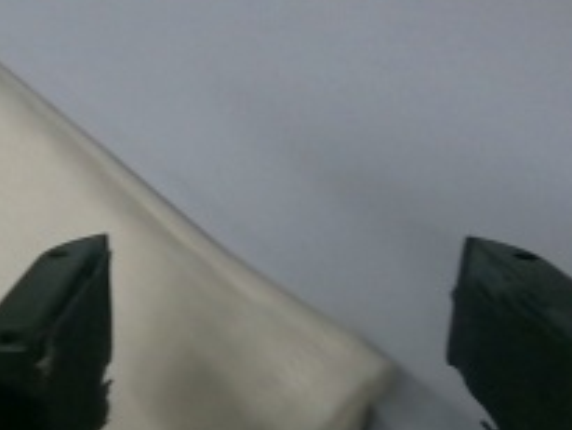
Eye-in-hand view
(1) How far back from the lens is point (179, 356)? Reply in plain English.
Solution: Measured from the camera, point (179, 356) is 12.5 cm away.
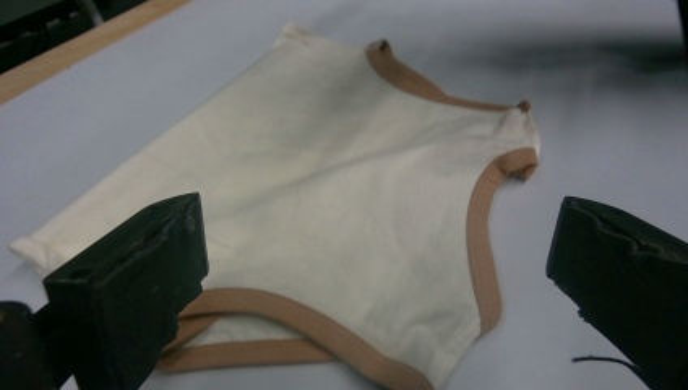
(2) How far back from the lens is point (503, 173)? Reply in plain English.
Solution: Measured from the camera, point (503, 173) is 21.9 cm away.
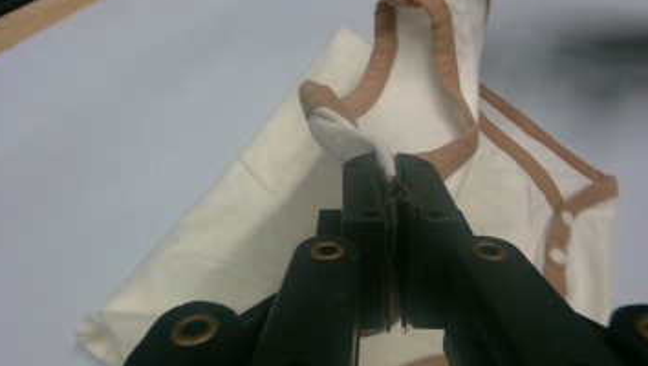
(3) How far back from the lens is point (222, 271)? Reply in plain English.
Solution: Measured from the camera, point (222, 271) is 21.2 cm away.
